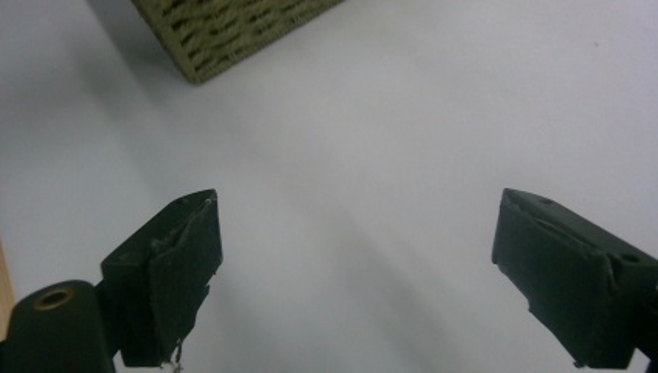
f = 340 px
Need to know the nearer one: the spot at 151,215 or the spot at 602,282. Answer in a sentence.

Comparing the spot at 151,215 and the spot at 602,282, the smaller distance from the camera belongs to the spot at 602,282.

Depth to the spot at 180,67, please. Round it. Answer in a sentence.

The spot at 180,67 sits 22 cm from the camera.

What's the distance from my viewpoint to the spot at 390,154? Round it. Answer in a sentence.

The spot at 390,154 sits 20 cm from the camera.

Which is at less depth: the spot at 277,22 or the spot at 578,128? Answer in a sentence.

Of the spot at 277,22 and the spot at 578,128, the camera is closer to the spot at 578,128.

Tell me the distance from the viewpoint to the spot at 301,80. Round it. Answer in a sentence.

The image puts the spot at 301,80 at a depth of 23 cm.

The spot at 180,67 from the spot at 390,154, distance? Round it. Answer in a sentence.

Between the spot at 180,67 and the spot at 390,154, the distance is 15 cm.

